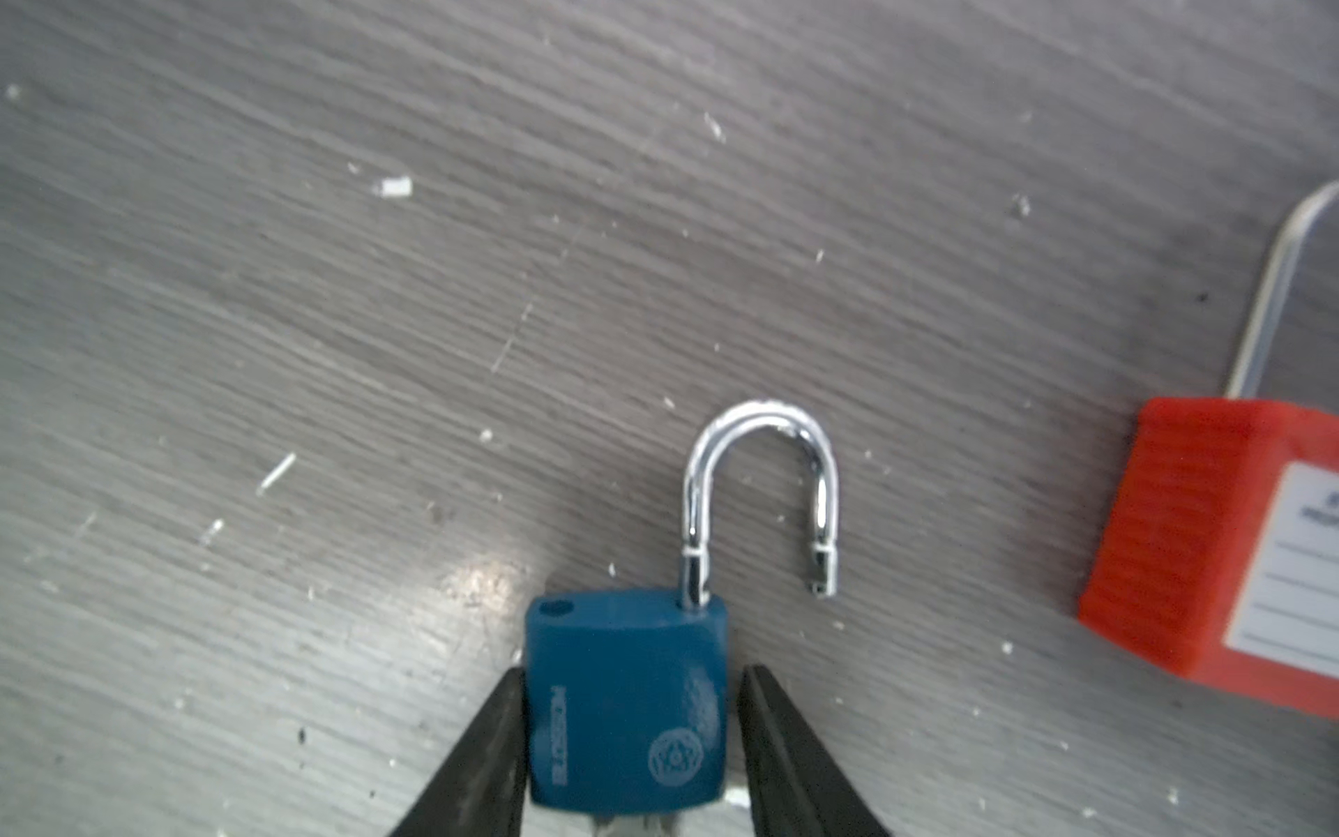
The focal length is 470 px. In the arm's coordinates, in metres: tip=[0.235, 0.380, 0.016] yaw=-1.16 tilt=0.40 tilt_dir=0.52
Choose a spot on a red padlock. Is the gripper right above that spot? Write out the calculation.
Red padlock: at (1194, 552)
Spot straight below the gripper: (634, 691)
Offset right in the picture ~ 0.096 m
Offset up in the picture ~ 0.030 m
Picture right, in the arm's axes = (cos(yaw), sin(yaw)) = (cos(-1.16), sin(-1.16)) = (0.399, -0.917)
Picture up, in the arm's axes = (-sin(yaw), cos(yaw)) = (0.917, 0.399)
Move = offset right * picture right + offset up * picture up = 0.096 * (0.399, -0.917) + 0.030 * (0.917, 0.399) = (0.066, -0.076) m
Target = tip + move = (0.235, 0.380) + (0.066, -0.076) = (0.301, 0.304) m
Distance to move = sqrt(0.066**2 + (-0.076)**2) = 0.101 m
Lined up (within 0.02 m)? 0.101 >= 0.02, so no
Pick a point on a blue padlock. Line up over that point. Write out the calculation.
Blue padlock: at (625, 699)
Spot straight below the gripper: (634, 691)
Offset right in the picture ~ -0.001 m
Offset up in the picture ~ 0.006 m
Picture right, in the arm's axes = (cos(yaw), sin(yaw)) = (cos(-1.16), sin(-1.16)) = (0.399, -0.917)
Picture up, in the arm's axes = (-sin(yaw), cos(yaw)) = (0.917, 0.399)
Move = offset right * picture right + offset up * picture up = -0.001 * (0.399, -0.917) + 0.006 * (0.917, 0.399) = (0.005, 0.003) m
Target = tip + move = (0.235, 0.380) + (0.005, 0.003) = (0.240, 0.383) m
Distance to move = sqrt(0.005**2 + 0.003**2) = 0.006 m
Already lined up (within 0.02 m)? 0.006 < 0.02, so yes
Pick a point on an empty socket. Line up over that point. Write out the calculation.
Empty socket: at (556, 608)
Spot straight below the gripper: (634, 691)
Offset right in the picture ~ -0.015 m
Offset up in the picture ~ 0.016 m
Picture right, in the arm's axes = (cos(yaw), sin(yaw)) = (cos(-1.16), sin(-1.16)) = (0.399, -0.917)
Picture up, in the arm's axes = (-sin(yaw), cos(yaw)) = (0.917, 0.399)
Move = offset right * picture right + offset up * picture up = -0.015 * (0.399, -0.917) + 0.016 * (0.917, 0.399) = (0.009, 0.020) m
Target = tip + move = (0.235, 0.380) + (0.009, 0.020) = (0.244, 0.400) m
Distance to move = sqrt(0.009**2 + 0.020**2) = 0.022 m
Already lined up (within 0.02 m)? 0.022 >= 0.02, so no
